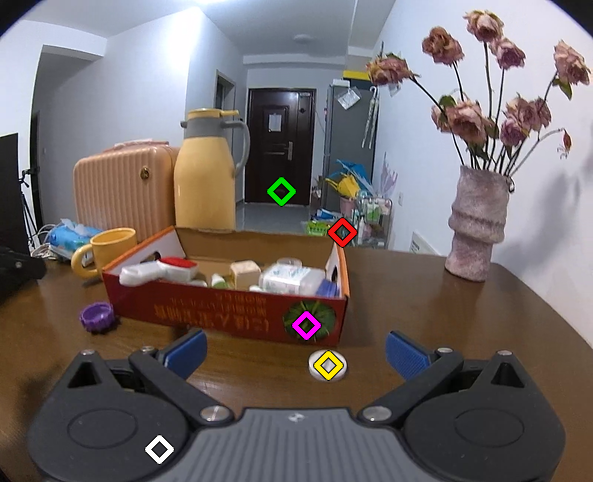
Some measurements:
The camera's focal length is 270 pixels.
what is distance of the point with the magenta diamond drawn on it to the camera 31.0 centimetres
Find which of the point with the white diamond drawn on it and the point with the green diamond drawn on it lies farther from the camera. the point with the green diamond drawn on it
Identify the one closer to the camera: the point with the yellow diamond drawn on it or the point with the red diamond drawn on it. the point with the yellow diamond drawn on it
